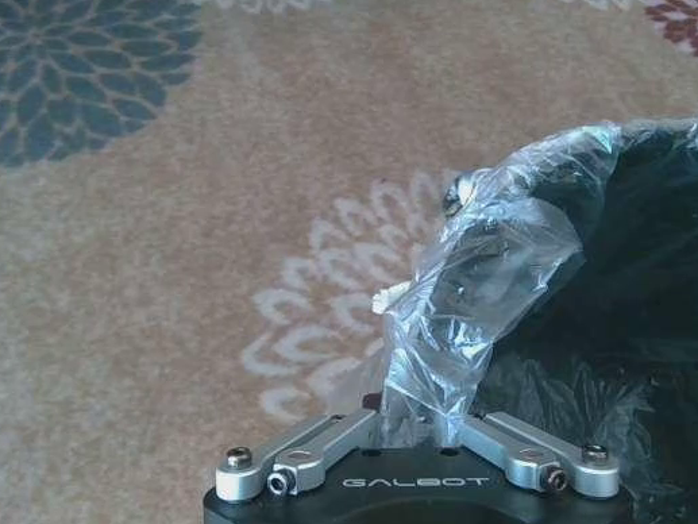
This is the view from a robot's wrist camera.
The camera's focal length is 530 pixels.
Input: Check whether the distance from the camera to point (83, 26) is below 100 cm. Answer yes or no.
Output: Yes.
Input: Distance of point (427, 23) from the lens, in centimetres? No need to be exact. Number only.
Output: 72
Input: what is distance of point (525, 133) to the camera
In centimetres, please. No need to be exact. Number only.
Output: 65
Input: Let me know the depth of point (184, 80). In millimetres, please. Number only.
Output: 642
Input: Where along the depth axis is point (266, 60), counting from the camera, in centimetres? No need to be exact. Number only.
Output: 67
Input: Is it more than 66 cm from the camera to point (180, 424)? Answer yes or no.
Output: No.
